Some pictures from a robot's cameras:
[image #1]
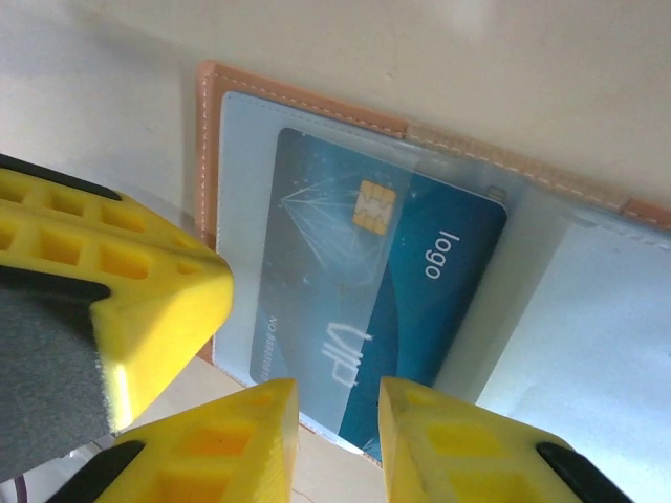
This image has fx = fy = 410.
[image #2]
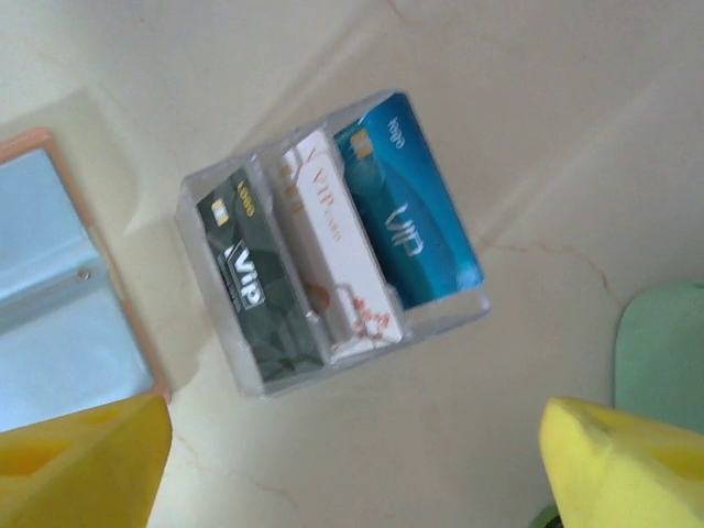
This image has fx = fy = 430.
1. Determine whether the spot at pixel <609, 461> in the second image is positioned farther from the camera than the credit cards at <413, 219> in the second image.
No.
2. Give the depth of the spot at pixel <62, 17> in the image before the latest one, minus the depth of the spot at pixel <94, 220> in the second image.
-9.0 cm.
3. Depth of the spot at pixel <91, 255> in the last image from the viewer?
Roughly 21.7 cm.
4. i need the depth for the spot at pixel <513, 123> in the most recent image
Roughly 24.6 cm.
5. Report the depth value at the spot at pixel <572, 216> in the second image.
Roughly 24.3 cm.
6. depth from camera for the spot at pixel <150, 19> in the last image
Roughly 23.7 cm.
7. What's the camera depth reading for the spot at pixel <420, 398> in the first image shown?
Roughly 8.0 cm.
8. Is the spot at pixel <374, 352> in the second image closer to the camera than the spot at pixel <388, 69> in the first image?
No.
